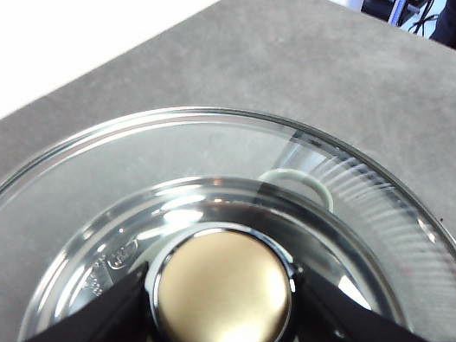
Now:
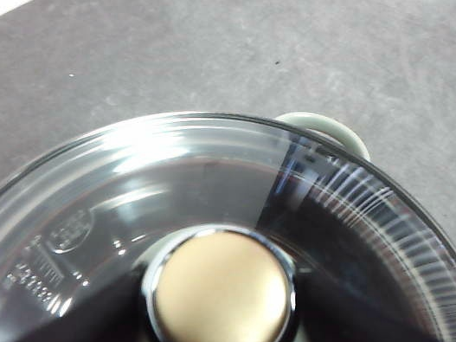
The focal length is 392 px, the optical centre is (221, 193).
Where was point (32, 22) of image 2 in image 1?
[78, 96]
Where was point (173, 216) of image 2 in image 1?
hidden
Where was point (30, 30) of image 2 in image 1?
[77, 102]
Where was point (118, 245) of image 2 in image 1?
hidden
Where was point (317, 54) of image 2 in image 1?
[307, 116]
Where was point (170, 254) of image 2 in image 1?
moved
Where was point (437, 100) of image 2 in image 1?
[406, 151]
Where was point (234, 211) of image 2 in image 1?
hidden
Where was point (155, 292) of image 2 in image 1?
moved
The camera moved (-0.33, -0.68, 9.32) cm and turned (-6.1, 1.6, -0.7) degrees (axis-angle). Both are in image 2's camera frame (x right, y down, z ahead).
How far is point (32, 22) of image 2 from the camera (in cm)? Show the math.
Same point in image 1: (78, 96)
Lens distortion: small
With the camera's turn undone = (78, 96) rotated by (6.1, -1.6, 0.7) degrees = (62, 47)
Shift in x = 62 - 32 = 30 px
Pixels from centre = 62 - 221 = -159 px
Depth = (focal length * move right - pixels from centre * move ahead) / shift = (392 * (-0.33) - (-159) * 9.32) / 30 = (-129.36 - (-1481.88)) / 30 = 1352.52 / 30 = 45.1 cm
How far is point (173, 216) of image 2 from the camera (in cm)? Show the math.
Same point in image 1: hidden, so can't triangulate
Depth by eye: about 22.8 cm
